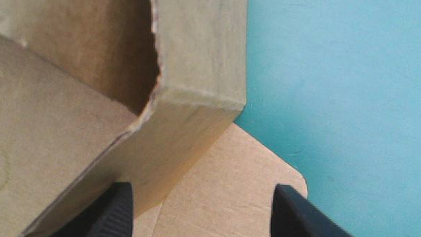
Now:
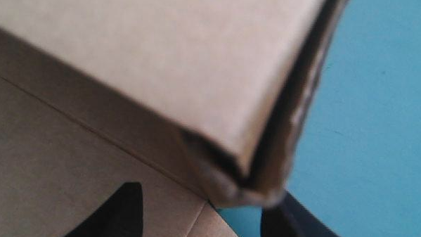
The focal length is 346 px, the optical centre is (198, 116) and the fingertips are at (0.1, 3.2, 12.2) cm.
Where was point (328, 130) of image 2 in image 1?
[292, 5]
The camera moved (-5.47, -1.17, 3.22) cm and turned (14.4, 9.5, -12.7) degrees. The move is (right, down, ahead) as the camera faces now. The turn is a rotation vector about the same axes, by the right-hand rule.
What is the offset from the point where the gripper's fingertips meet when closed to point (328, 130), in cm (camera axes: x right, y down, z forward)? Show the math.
Same point in image 1: (292, 5)
Lens distortion: small
Corrected for the turn = (292, 5) rotated by (-14.4, -9.5, 12.7) degrees = (241, 112)
Disparity in x = 241 − 328 = -87 px
Pixels from centre = 241 − 198 = 43 px
Depth = (focal length × move right − pixels from centre × move ahead) ÷ disparity = (346 × (-5.47) − 43 × 3.22) ÷ (-87) = (-1892.62 − 138.46) ÷ (-87) = -2031.08 ÷ (-87) = 23.3 cm
Right of the camera = (x − centre x) × depth ÷ focal length = (328 − 198) × 23.3 ÷ 346 = 8.8 cm
Down from the camera = (y − centre y) × depth ÷ focal length = (130 − 116) × 23.3 ÷ 346 = 0.9 cm
From the fingertips = (right, down, depth) − fingertips = (8.8, 0.9, 23.3) − (0.1, 3.2, 12.2) = (8.7, -2.3, 11.1) cm
Is that point where the fingertips would close? no
